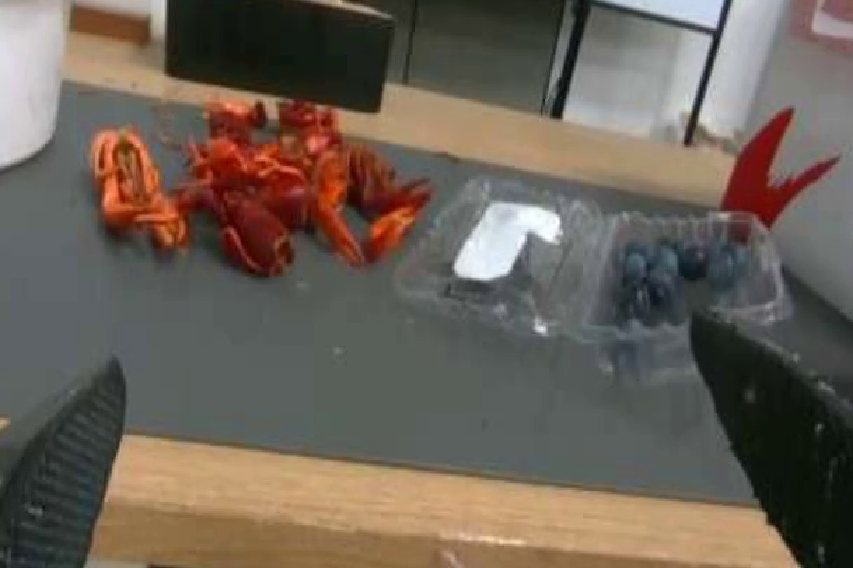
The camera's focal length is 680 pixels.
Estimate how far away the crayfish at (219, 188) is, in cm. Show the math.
Physical size ~ 21.9 cm
Opposite edges: (100, 188), (430, 188)
Size in the image = 430 - 100 = 330 px
Depth = focal length * physical size / size in the image = 680 * 21.9 / 330 = 45.1 cm
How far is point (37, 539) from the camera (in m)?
0.090
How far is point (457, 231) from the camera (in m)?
0.487
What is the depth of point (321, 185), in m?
0.447
